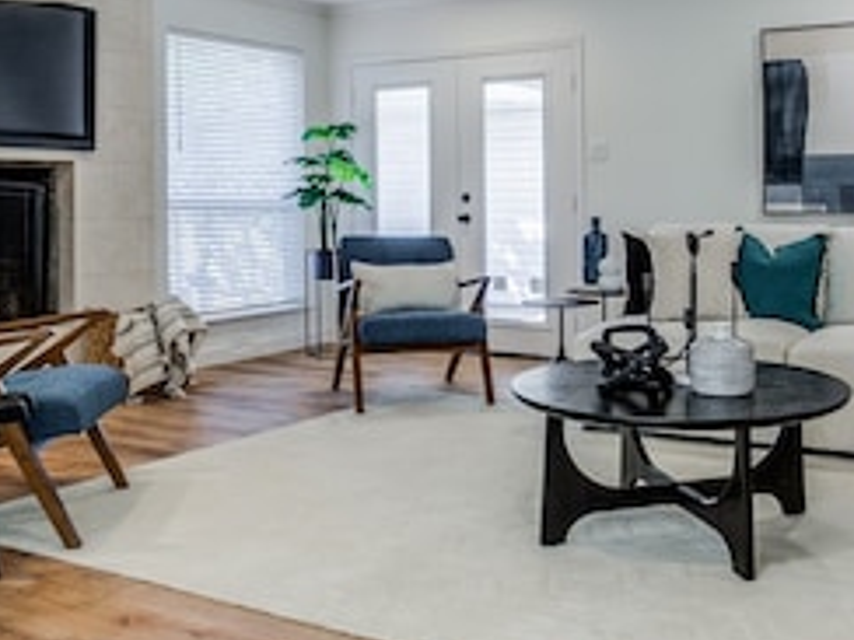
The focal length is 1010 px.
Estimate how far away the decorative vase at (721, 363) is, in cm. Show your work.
Opposite edges: (687, 364), (756, 364)
Actual span ~ 21.2 cm
Span in the image = 756 - 687 = 69 px
Depth = focal length * actual span / span in the image = 1010 * 21.2 / 69 = 310.3 cm
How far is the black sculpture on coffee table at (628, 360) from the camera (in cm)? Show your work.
Opposite edges: (633, 321), (633, 408)
Actual span ~ 28.4 cm
Span in the image = 408 - 321 = 87 px
Depth = focal length * actual span / span in the image = 1010 * 28.4 / 87 = 329.7 cm
